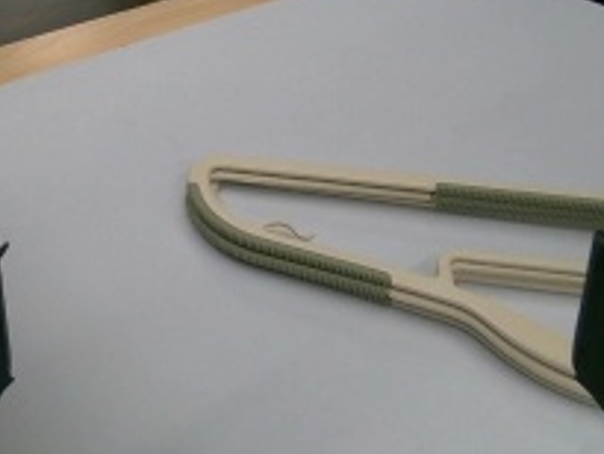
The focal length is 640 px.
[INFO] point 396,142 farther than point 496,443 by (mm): 152
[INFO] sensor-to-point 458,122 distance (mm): 440
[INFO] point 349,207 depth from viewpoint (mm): 365
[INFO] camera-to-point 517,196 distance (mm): 366
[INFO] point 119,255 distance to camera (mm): 319
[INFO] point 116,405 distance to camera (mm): 256
